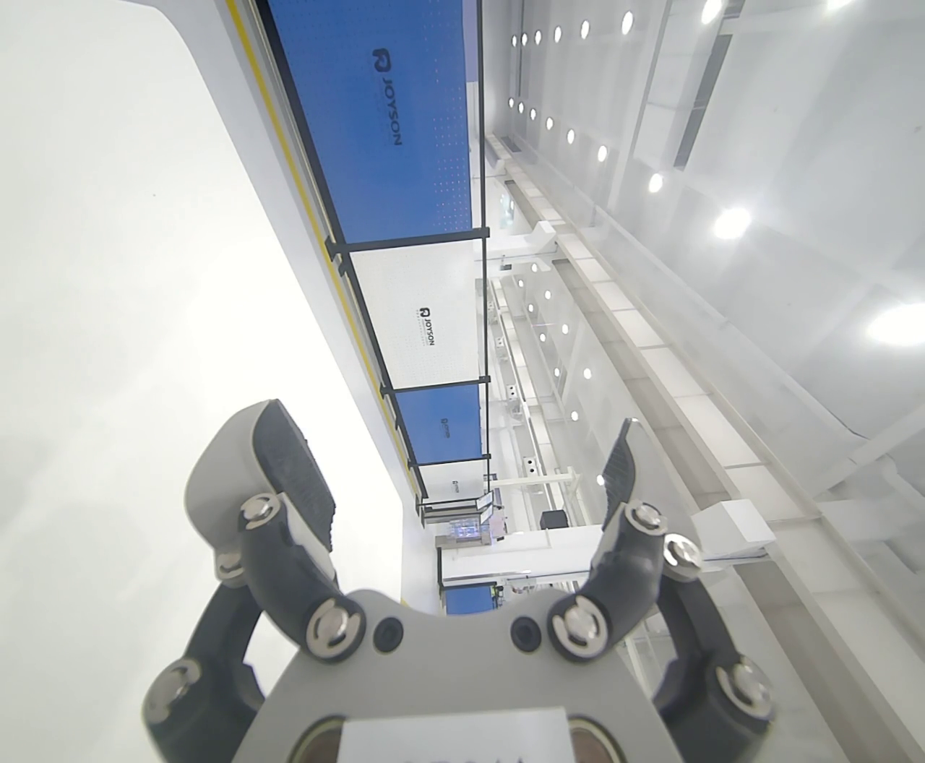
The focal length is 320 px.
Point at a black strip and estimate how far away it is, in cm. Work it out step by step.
Position in the image: (473, 234)
Edges: (336, 250), (489, 232)
Size in the image = √((489 − 336)² + (250 − 232)²) = 154 px
Physical size ≈ 85.4 cm
Depth = focal length × physical size / size in the image = 320 × 85.4 / 154 = 177.5 cm
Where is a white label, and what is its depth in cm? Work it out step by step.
Position in the image: (512, 735)
Edges: (342, 735), (569, 735)
Size in the image = 569 − 342 = 227 px
Physical size ≈ 3.3 cm
Depth = focal length × physical size / size in the image = 320 × 3.3 / 227 = 4.7 cm
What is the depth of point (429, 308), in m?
1.997
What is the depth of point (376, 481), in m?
0.732
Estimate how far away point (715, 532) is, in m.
2.761
